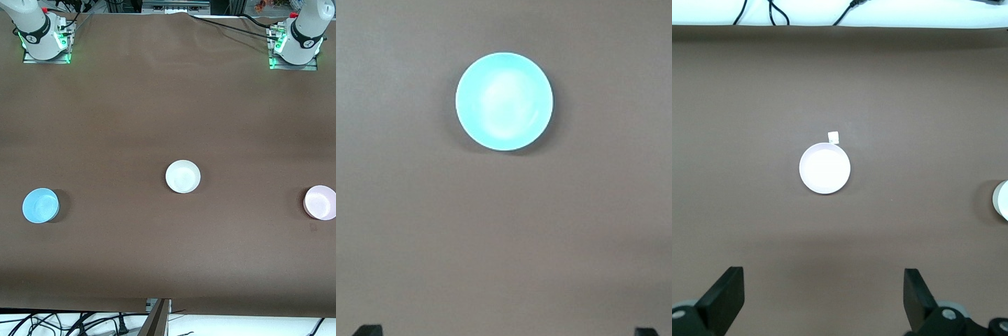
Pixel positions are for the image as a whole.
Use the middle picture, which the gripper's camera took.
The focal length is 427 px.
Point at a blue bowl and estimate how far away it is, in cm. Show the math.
Position in the image: (504, 101)
Opposite edges: (455, 102), (554, 102)
Span in the image = 554 - 455 = 99 px
Real span: about 12.7 cm
Depth = focal length * real span / span in the image = 427 * 12.7 / 99 = 54.8 cm
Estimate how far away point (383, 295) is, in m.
0.596
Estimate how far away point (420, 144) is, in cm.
57.4
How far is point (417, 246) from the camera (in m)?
0.589
